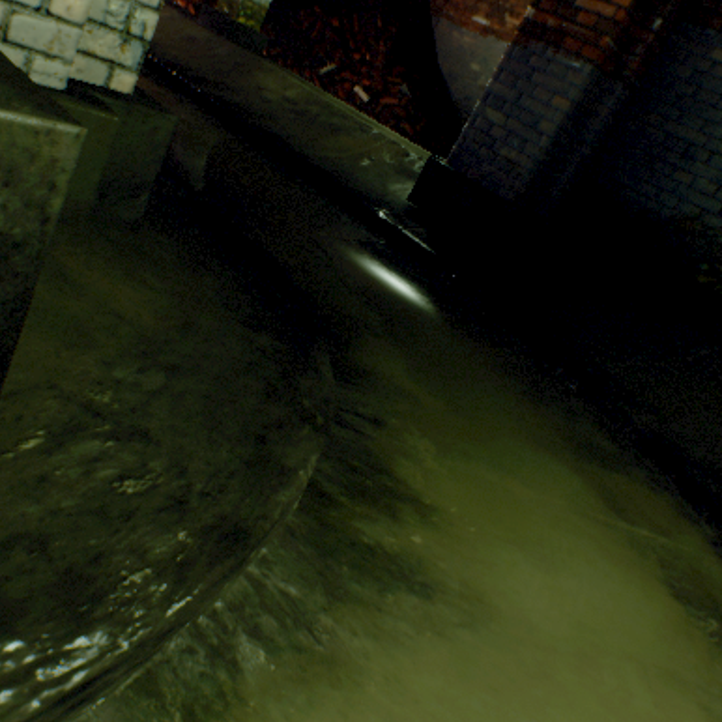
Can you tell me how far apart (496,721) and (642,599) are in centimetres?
84

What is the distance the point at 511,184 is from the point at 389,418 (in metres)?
2.87

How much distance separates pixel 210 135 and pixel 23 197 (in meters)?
3.80

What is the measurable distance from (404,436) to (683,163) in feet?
11.5

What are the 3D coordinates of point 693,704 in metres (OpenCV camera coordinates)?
(0.83, 0.84, 1.65)

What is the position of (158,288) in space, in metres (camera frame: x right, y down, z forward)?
(-0.59, -0.22, 1.71)

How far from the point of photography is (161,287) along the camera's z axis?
5.70 feet

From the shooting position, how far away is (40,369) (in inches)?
48.5

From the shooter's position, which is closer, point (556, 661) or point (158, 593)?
point (158, 593)

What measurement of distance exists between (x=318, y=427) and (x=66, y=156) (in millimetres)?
946

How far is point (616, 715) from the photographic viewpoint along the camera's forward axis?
58.7 inches

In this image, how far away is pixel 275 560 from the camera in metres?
1.37

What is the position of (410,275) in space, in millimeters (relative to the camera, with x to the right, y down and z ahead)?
(304, -553, 3664)

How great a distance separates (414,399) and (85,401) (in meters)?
1.31

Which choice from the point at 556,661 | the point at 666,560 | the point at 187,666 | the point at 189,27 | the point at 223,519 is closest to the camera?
the point at 187,666

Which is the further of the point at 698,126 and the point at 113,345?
the point at 698,126

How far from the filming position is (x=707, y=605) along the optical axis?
2085 millimetres

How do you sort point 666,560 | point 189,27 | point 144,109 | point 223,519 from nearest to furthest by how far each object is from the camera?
point 223,519 < point 144,109 < point 666,560 < point 189,27

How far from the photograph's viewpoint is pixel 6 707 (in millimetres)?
813

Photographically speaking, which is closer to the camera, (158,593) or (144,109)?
(158,593)

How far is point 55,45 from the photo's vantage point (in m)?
1.38

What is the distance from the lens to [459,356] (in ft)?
9.52

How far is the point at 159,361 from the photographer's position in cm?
148
